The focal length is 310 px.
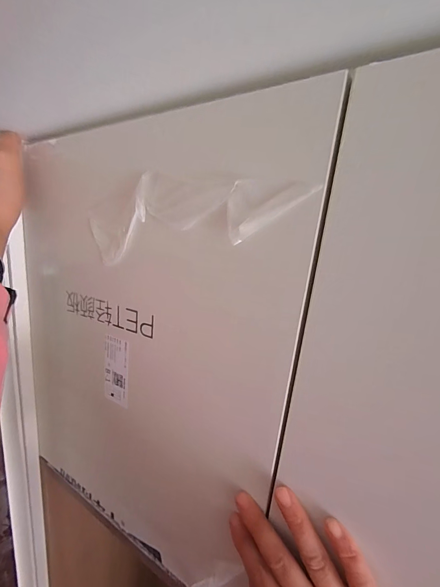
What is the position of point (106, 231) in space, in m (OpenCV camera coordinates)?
(-0.117, -0.061, 0.313)

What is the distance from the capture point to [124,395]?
32.4 cm

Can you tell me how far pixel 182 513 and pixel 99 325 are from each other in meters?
0.22

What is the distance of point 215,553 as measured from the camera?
0.901 ft

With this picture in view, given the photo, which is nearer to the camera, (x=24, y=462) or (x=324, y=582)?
(x=324, y=582)

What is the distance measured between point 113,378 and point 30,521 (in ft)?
1.32

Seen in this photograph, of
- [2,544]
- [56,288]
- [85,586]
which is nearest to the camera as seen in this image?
[56,288]

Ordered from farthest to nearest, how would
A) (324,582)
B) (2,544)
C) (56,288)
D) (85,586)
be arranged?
(85,586), (2,544), (56,288), (324,582)

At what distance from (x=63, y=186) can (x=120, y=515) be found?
1.345 ft

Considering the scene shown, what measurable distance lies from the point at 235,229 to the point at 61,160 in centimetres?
23.6

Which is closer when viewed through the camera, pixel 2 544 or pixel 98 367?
pixel 98 367

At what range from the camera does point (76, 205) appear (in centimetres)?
33.4

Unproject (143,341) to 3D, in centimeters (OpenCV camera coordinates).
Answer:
(-7.8, 4.9, 30.1)

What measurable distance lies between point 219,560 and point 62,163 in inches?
17.36

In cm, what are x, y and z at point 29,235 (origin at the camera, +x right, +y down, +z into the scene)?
(-25.8, -7.7, 40.2)

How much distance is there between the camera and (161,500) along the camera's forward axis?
304mm

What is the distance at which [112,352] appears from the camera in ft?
1.07

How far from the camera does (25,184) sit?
0.38 meters

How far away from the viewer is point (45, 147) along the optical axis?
13.96 inches

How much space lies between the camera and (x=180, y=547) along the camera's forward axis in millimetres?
300

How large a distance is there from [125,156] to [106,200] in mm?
48

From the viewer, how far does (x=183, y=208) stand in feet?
0.83

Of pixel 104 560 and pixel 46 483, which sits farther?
pixel 104 560
